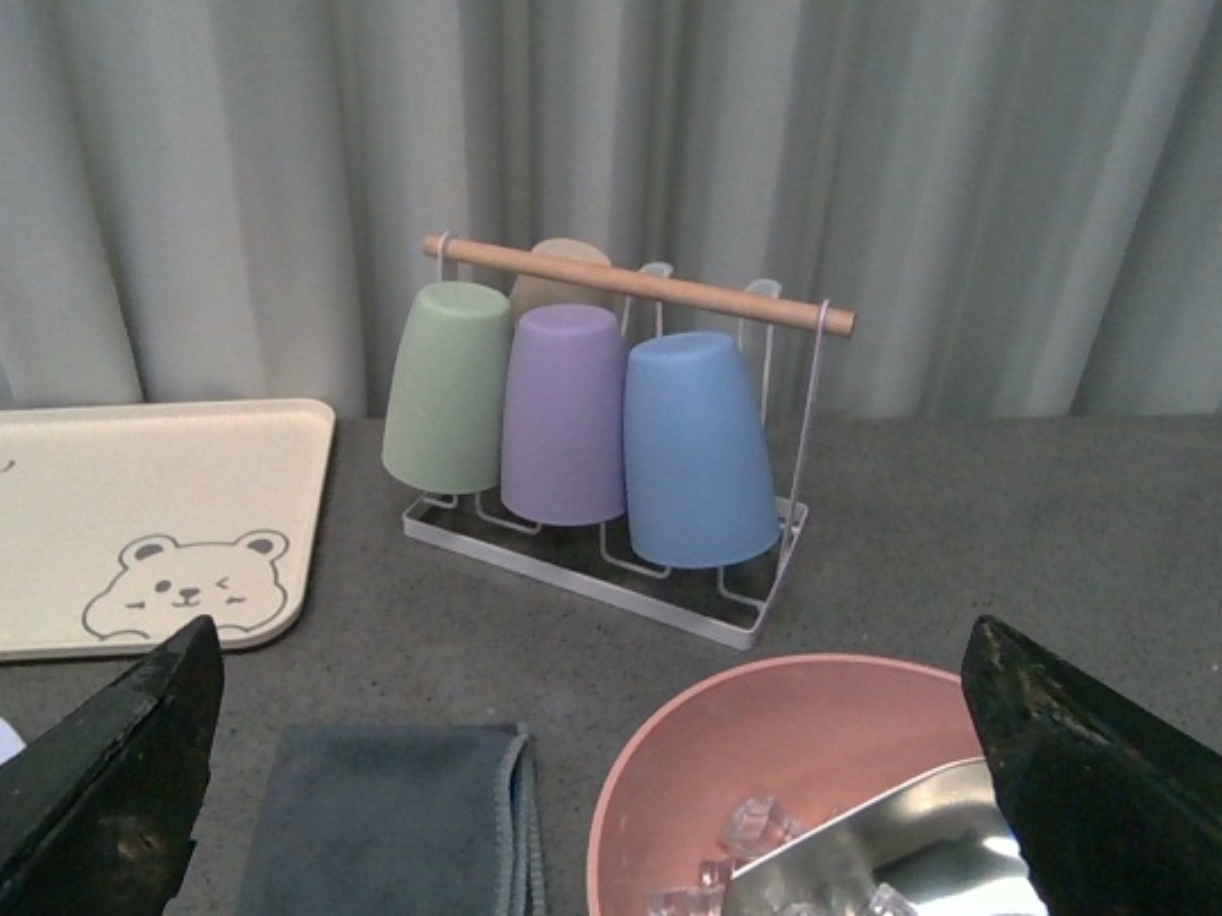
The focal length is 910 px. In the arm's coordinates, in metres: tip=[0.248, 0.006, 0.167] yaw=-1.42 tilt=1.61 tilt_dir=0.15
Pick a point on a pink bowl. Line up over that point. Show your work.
Pink bowl: pixel (683, 753)
Where the gripper would land: below the image
Error right in the image ~ 0.055 m
Error up in the image ~ 0.168 m
Image right, in the arm's axes = (cos(yaw), sin(yaw)) = (cos(-1.42), sin(-1.42)) = (0.150, -0.989)
Image up, in the arm's axes = (-sin(yaw), cos(yaw)) = (0.989, 0.150)
Move = error right * image right + error up * image up = 0.055 * (0.150, -0.989) + 0.168 * (0.989, 0.150) = (0.174, -0.029) m
Target = tip + move = (0.248, 0.006) + (0.174, -0.029) = (0.422, -0.023) m
Length of the move = sqrt(0.174**2 + (-0.029)**2) = 0.176 m
Lined up to begin with (within 0.02 m)? 0.176 >= 0.02, so no
